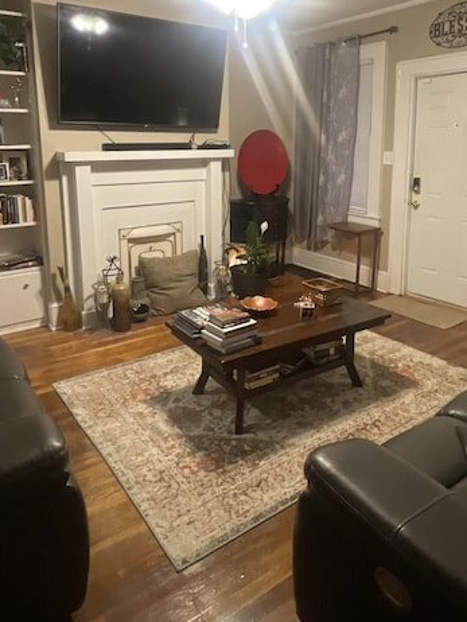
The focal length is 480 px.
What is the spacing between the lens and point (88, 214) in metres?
3.35

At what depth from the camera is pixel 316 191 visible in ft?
15.3

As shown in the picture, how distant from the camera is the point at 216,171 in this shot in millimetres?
3884

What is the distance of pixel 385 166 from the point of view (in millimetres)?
4188

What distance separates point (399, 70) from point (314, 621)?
3874 mm

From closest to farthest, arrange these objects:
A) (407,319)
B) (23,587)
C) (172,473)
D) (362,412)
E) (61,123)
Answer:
(23,587)
(172,473)
(362,412)
(61,123)
(407,319)

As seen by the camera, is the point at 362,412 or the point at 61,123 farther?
the point at 61,123

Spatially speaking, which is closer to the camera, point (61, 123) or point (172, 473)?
point (172, 473)

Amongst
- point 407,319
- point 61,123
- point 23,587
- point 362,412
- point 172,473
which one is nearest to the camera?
point 23,587

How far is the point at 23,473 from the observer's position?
1269 mm

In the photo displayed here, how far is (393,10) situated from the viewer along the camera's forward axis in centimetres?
369

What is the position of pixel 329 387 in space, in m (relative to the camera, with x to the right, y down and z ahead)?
(0.53, 0.39, 2.83)

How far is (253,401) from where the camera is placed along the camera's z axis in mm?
2695

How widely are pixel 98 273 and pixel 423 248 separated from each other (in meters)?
2.72

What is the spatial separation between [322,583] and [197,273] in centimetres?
275

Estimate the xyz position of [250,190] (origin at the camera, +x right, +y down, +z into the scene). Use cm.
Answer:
(17, -123, 467)

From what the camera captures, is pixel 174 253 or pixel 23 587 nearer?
pixel 23 587

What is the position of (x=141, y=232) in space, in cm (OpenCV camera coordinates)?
(-73, -65, 372)

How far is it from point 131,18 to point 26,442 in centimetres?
304

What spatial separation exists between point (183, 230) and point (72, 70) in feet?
4.95

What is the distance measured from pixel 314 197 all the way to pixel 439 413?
10.6ft

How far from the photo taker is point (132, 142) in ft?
11.6

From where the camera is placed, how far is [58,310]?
356 cm
